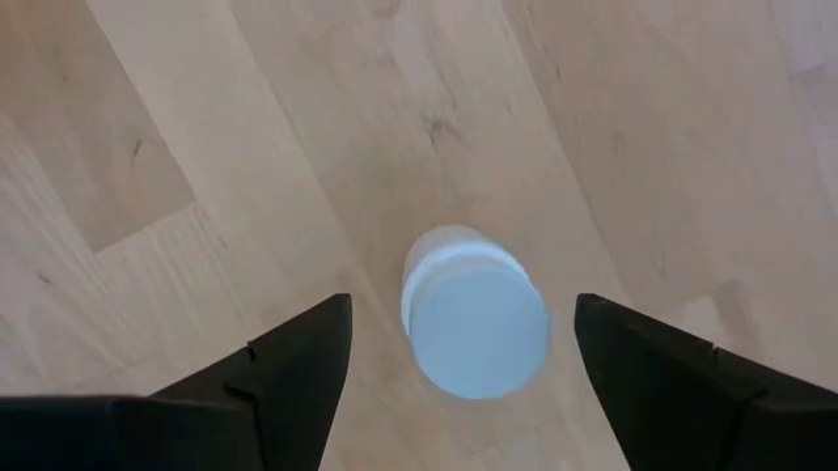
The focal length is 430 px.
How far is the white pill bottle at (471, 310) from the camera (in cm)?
10.1
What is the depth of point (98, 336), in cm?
17.1
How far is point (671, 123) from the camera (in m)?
0.168
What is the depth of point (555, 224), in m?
0.172
